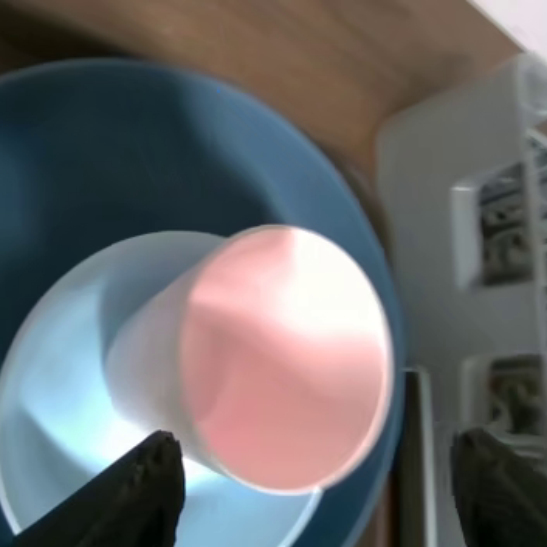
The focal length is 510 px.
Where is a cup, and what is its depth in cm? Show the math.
Pixel: (281, 364)
Opposite edges: (200, 460), (339, 247)
Size in pixels = sqrt((339 - 200)^2 + (460 - 247)^2) = 254 px
Real size: about 7.4 cm
Distance = focal length * real size / size in pixels = 510 * 7.4 / 254 = 14.9 cm
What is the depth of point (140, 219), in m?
0.209
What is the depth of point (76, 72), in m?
0.163
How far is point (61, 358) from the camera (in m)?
0.180
